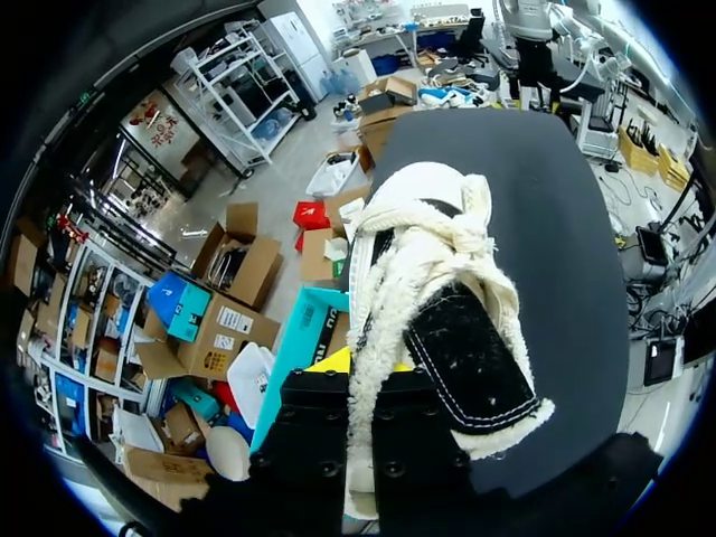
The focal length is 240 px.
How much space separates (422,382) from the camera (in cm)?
8.2

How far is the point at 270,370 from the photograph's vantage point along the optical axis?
1014 mm

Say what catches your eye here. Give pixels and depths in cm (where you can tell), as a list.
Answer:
- shoebox (295,359): 38.3 cm
- shoe (435,280)

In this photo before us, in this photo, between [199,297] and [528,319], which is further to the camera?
[199,297]

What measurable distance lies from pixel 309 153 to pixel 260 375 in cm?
233.9

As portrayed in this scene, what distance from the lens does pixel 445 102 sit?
42.47 inches

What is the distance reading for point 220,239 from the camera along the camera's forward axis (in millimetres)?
1672

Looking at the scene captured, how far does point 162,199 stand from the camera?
286.8 cm

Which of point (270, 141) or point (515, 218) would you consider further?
point (270, 141)

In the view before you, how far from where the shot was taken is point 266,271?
4.607 ft

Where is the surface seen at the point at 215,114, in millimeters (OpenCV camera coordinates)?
(-1850, -1887, 2162)

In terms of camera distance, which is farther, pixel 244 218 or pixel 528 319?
pixel 244 218

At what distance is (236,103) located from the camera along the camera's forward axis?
2.046 m

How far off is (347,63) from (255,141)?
183.4 centimetres

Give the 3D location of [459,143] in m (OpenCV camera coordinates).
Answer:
(0.308, -0.369, 0.624)

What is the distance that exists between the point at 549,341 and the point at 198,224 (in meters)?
3.741

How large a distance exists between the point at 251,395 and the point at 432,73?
2209mm

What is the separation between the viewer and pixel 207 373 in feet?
3.249
